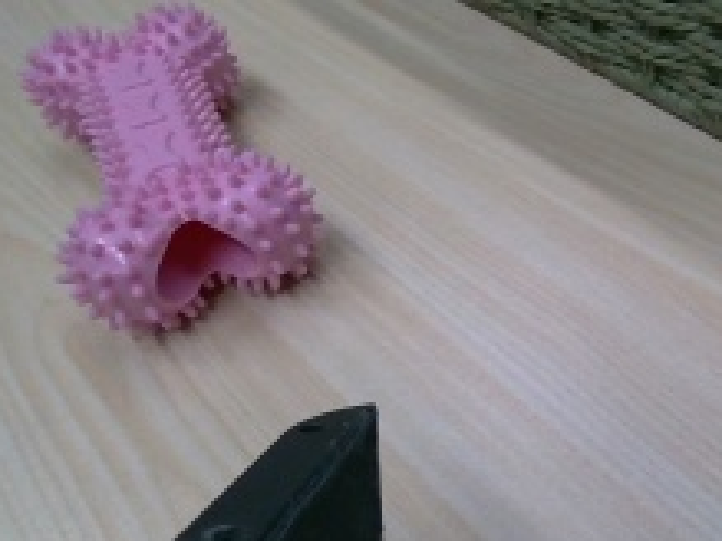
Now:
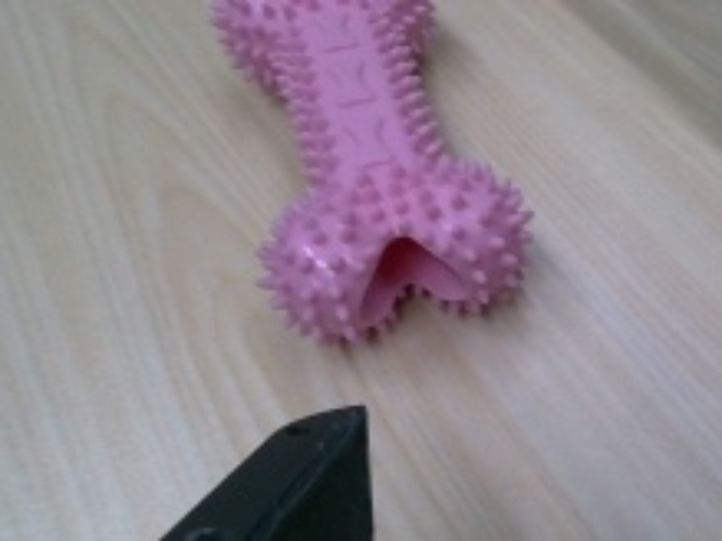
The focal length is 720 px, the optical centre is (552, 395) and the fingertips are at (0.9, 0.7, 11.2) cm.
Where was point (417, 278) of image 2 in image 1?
[219, 265]
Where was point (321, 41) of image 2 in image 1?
[118, 83]
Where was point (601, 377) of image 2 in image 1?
[401, 328]
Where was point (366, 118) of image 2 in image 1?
[158, 134]
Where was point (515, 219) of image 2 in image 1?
[295, 193]
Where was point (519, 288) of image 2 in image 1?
[315, 261]
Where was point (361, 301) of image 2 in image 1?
[156, 279]
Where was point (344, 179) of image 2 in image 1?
[134, 182]
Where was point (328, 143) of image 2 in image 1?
[121, 157]
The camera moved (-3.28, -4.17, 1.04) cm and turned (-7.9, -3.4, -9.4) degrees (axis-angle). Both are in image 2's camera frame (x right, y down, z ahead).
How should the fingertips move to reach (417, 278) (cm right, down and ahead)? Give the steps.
Same point in image 1: (219, 265)
Lens distortion: small
With the camera's turn undone = (219, 265) rotated by (7.9, 3.4, 9.4) degrees = (291, 113)
Disparity in y = 113 - 278 = -165 px
Pixels from centre = 113 - 395 = -282 px
Depth = (focal length * move down - pixels from centre * move ahead) / disparity = (720 * (-4.17) - (-282) * 1.04) / (-165) = (-3002.4 - (-293.28)) / (-165) = -2709.12 / (-165) = 16.4 cm
Right of the camera = (x - centre x) * depth / focal length = (417 - 552) * 16.4 / 720 = -3.1 cm
Down from the camera = (y - centre y) * depth / focal length = (278 - 395) * 16.4 / 720 = -2.7 cm
Offset = (right, down, depth) - fingertips = (-3.1, -2.7, 16.4) - (0.9, 0.7, 11.2) = (-4.0, -3.4, 5.2) cm
Would closing now pinch that exact spot? no
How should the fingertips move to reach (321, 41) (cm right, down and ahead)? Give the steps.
Same point in image 1: (118, 83)
Lens distortion: small
With the camera's turn undone = (118, 83) rotated by (7.9, 3.4, 9.4) degrees = (210, -99)
Disparity in y = -99 - 41 = -140 px
Pixels from centre = -99 - 395 = -494 px
Depth = (focal length * move down - pixels from centre * move ahead) / disparity = (720 * (-4.17) - (-494) * 1.04) / (-140) = (-3002.4 - (-513.76)) / (-140) = -2488.64 / (-140) = 17.8 cm
Right of the camera = (x - centre x) * depth / focal length = (321 - 552) * 17.8 / 720 = -5.7 cm
Down from the camera = (y - centre y) * depth / focal length = (41 - 395) * 17.8 / 720 = -8.8 cm
Offset = (right, down, depth) - fingertips = (-5.7, -8.8, 17.8) - (0.9, 0.7, 11.2) = (-6.6, -9.5, 6.6) cm
Would closing now pinch that exact spot? no
